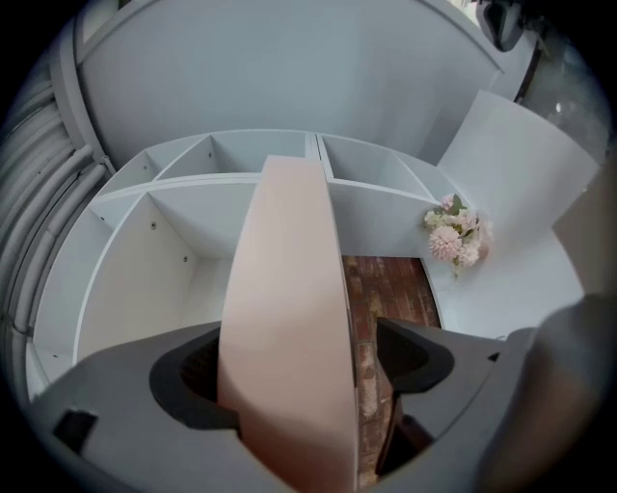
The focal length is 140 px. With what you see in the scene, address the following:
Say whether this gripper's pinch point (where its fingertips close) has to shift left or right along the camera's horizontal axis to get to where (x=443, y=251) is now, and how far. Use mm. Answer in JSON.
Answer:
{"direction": "right", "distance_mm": 230}

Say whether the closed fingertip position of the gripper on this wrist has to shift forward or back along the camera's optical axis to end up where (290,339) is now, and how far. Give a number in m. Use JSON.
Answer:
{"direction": "back", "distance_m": 0.058}

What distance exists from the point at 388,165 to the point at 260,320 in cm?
53.5

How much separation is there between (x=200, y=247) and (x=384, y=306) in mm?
570

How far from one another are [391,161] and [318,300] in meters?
0.503

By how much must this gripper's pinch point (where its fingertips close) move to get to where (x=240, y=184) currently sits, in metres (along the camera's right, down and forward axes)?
(-0.112, -0.147, 0.085)

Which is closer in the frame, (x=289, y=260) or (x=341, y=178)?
(x=289, y=260)

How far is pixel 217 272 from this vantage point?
35.0cm

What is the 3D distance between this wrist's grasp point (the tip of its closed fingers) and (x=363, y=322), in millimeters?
370

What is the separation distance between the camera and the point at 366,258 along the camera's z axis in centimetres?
52.8

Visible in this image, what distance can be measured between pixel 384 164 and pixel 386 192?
285mm

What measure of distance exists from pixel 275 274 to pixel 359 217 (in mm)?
258

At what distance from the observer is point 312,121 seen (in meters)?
0.587

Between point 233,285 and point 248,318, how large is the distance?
0.019 metres

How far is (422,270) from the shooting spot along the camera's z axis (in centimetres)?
52.5

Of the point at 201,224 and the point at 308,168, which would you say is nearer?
the point at 308,168

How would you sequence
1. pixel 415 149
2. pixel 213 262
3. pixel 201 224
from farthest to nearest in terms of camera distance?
pixel 415 149 → pixel 213 262 → pixel 201 224

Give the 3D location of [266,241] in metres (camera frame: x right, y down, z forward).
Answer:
(-0.027, -0.004, 0.088)

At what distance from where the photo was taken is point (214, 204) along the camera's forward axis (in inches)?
8.63

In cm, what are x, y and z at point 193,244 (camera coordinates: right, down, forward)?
(-29.1, -0.7, 30.6)

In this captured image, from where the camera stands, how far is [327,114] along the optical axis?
0.556 meters

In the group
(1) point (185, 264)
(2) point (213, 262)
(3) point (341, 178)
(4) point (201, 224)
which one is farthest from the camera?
(3) point (341, 178)

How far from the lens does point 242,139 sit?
1.163ft

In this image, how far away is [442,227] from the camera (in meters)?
0.217

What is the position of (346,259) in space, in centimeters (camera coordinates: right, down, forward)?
(13.0, 4.5, 51.4)

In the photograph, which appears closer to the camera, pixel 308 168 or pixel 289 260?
pixel 289 260

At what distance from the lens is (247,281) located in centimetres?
7.4
